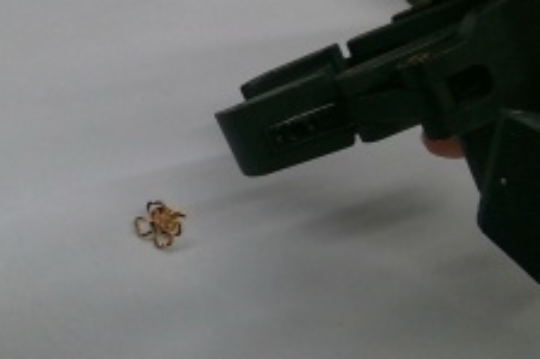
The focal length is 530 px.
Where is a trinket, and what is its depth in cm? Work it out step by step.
Location: (160, 222)
Opposite edges: (143, 214), (179, 235)
Size in pixels = √((179 − 143)² + (235 − 214)²) = 42 px
Actual size ≈ 1.6 cm
Distance from the camera = focal length × actual size ÷ size in pixels = 530 × 1.6 ÷ 42 = 20.2 cm
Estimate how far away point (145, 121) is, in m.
0.239
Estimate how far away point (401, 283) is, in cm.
21.1
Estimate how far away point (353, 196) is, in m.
0.236
